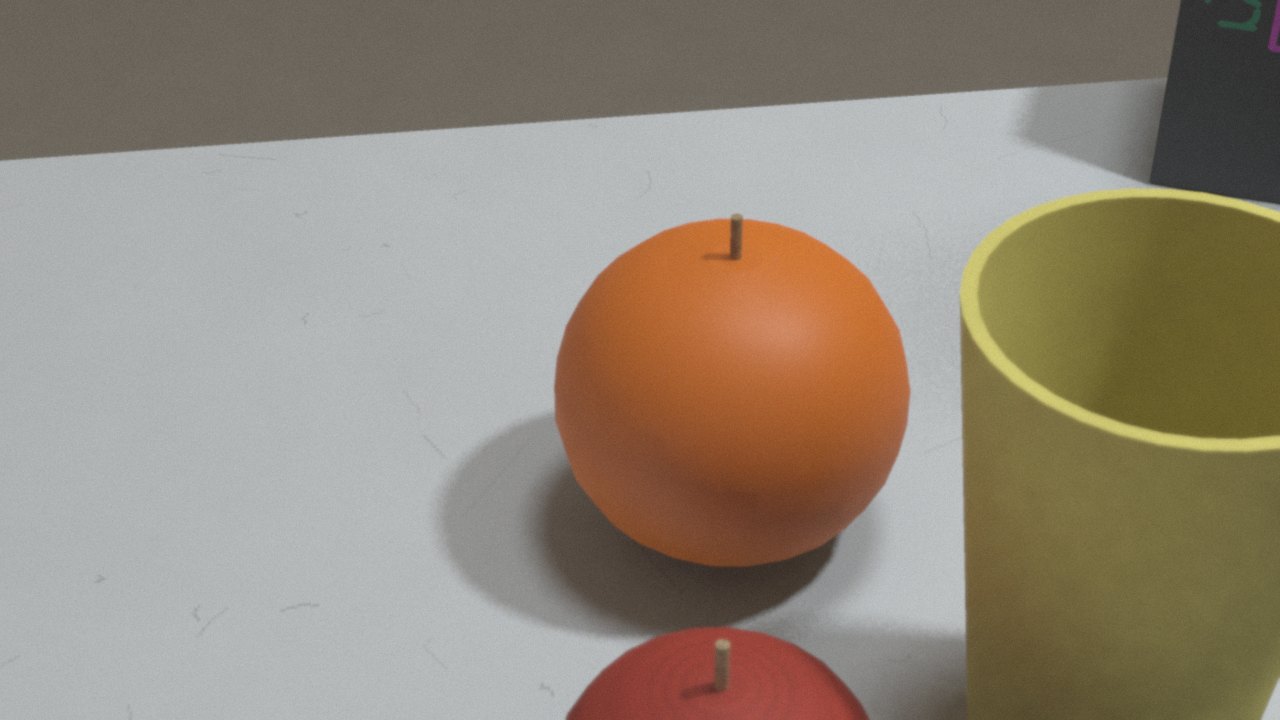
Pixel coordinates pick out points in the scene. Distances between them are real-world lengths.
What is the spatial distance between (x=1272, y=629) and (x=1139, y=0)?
206.8 cm

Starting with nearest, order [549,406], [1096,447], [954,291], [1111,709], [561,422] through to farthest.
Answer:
1. [1096,447]
2. [1111,709]
3. [561,422]
4. [549,406]
5. [954,291]

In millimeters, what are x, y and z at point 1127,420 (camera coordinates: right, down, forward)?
(97, 12, 416)

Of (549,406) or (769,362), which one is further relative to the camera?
(549,406)

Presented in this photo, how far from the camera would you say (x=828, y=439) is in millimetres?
430

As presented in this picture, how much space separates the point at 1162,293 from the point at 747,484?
0.09 meters

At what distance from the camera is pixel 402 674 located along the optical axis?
0.45 m

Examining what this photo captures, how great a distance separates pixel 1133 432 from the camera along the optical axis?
1.101ft

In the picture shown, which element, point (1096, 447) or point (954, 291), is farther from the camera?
point (954, 291)

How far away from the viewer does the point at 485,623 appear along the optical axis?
45.7 cm

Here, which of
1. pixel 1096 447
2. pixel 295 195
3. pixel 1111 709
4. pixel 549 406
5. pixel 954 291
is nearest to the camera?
pixel 1096 447

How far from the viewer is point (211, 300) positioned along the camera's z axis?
55.4 centimetres

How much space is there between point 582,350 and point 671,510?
0.129ft

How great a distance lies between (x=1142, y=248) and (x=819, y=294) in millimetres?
71

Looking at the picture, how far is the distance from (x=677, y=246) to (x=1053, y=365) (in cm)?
8.7

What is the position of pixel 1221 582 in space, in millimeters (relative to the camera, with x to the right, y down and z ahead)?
(99, 38, 354)

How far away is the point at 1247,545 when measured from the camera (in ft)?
1.14

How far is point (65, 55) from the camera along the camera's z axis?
2.24 meters

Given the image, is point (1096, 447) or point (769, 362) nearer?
point (1096, 447)

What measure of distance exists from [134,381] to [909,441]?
0.19 metres

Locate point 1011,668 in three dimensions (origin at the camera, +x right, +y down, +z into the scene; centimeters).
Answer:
(6.9, 5.8, 39.0)

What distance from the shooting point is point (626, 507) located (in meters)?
0.44

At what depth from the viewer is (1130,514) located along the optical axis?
34.6 cm
